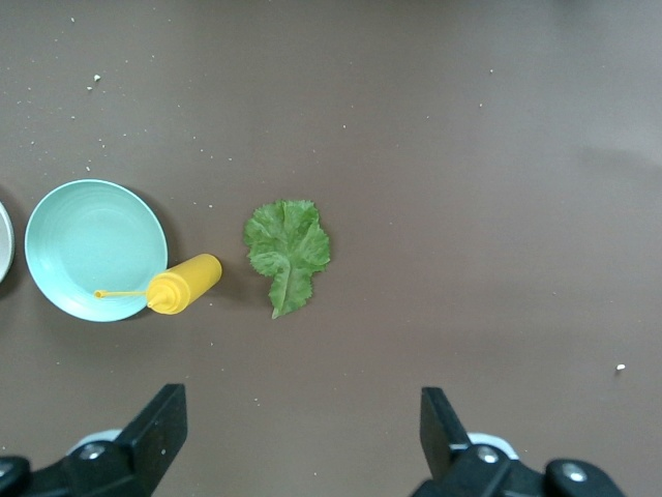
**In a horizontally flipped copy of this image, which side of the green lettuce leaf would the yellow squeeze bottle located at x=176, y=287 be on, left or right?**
right

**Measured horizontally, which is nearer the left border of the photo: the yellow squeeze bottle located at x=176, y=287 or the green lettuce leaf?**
the yellow squeeze bottle

